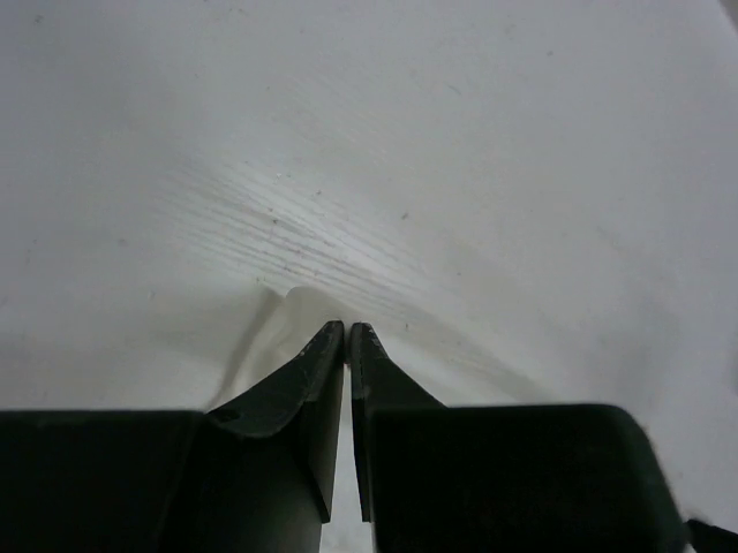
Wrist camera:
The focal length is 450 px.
Q: What's the spatial distance between point (420,508) and point (622,270)? In inches, please. No need to be exact.
A: 16 in
Q: Point (622,270) is how far from the camera? In inches, please. No need to be exact.
A: 15 in
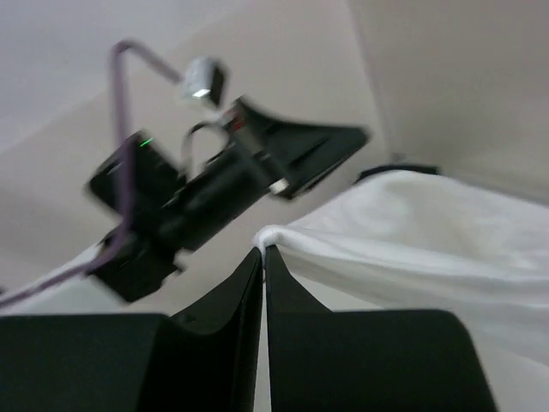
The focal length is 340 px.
Q: What's the spatial distance between point (250,141) and point (294,333)? In inches, please. No need to be exact.
A: 10 in
Q: Point (170,21) is how far from the camera? In inches, please. No need to be exact.
A: 24 in
